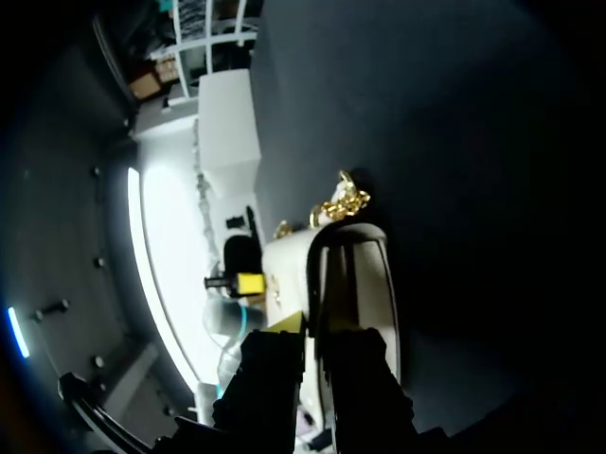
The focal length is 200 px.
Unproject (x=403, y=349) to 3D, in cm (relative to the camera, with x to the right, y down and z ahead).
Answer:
(5.8, 7.3, 10.5)

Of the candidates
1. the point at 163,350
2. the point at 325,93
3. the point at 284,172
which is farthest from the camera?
the point at 163,350

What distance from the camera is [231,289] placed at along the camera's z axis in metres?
0.32

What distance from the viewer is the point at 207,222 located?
1872 millimetres

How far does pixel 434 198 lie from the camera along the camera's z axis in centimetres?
7.2

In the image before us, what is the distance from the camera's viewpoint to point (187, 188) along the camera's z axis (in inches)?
98.61

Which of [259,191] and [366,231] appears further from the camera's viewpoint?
[259,191]

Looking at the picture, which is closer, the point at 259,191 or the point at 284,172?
the point at 284,172

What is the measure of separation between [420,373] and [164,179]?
11.165ft

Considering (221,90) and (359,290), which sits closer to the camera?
(359,290)

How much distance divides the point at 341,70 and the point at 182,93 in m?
3.62

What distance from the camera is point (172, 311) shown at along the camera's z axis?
2.33 meters

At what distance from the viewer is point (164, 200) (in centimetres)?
237.8

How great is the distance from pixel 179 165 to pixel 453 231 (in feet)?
11.01

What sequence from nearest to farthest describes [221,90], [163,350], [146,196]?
[221,90], [163,350], [146,196]

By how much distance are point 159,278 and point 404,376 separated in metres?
3.25

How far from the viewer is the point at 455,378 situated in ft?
0.21

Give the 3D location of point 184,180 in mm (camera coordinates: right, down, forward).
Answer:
(-1929, -832, 2484)

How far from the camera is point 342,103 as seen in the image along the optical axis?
11.2 centimetres

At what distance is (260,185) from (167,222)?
2736 millimetres

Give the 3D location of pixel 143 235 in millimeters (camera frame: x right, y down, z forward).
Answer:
(-2532, -10, 2215)

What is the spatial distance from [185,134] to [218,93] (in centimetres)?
303.2

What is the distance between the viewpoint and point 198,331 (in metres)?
2.43
